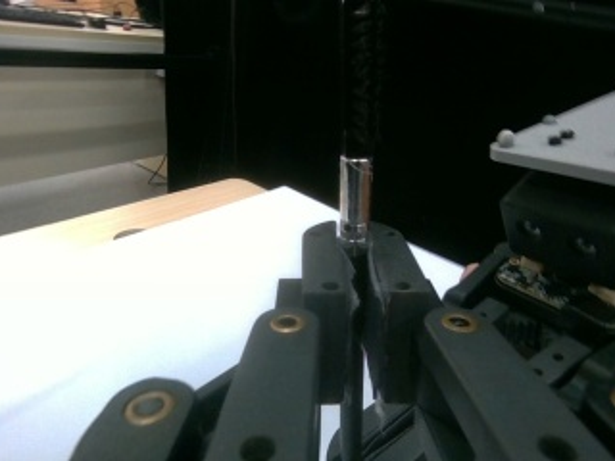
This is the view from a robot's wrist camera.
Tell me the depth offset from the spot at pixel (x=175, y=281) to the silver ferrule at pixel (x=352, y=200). -309 millimeters
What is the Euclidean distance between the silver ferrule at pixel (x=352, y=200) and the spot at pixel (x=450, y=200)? 1111 millimeters
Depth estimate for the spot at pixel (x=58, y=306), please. 341 millimeters
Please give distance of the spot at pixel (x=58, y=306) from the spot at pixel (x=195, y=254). 139 millimeters
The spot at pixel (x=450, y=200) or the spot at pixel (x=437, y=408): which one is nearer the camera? the spot at pixel (x=437, y=408)
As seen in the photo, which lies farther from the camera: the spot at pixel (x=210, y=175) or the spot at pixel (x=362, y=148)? the spot at pixel (x=210, y=175)
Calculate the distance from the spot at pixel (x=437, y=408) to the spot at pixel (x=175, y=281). 358 millimeters
